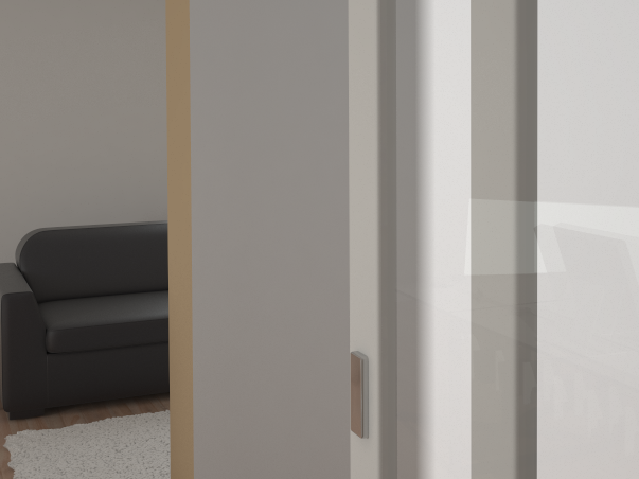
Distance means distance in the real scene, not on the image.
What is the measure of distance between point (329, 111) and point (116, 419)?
264cm

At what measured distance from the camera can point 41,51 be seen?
19.9ft

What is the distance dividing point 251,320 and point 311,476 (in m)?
0.50

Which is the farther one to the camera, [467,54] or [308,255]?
[308,255]

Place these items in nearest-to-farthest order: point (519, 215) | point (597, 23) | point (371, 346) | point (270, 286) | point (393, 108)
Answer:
point (597, 23), point (519, 215), point (393, 108), point (371, 346), point (270, 286)

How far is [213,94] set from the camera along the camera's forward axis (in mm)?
2481

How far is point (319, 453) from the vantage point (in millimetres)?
2761

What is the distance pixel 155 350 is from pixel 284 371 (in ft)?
8.05

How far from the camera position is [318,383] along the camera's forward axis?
2730mm

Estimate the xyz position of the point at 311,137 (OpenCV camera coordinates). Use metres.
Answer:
(-0.02, -0.29, 2.61)

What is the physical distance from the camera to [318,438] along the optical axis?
2755 millimetres

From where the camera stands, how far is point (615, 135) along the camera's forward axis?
1165 mm

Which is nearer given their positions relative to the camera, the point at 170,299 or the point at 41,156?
the point at 170,299

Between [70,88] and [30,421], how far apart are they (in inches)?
93.6

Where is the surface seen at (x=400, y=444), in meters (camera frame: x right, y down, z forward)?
(0.15, 0.37, 1.76)

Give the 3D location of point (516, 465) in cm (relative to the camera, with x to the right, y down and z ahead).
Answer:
(29, 33, 143)

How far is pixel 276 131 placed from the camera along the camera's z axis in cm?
257

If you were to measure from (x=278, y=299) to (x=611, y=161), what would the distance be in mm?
1568

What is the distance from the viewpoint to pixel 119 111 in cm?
634

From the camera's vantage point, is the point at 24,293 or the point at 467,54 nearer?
the point at 467,54

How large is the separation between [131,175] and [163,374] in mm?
1876

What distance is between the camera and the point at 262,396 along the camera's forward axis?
266 cm

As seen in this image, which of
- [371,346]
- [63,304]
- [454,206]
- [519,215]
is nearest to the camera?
[519,215]
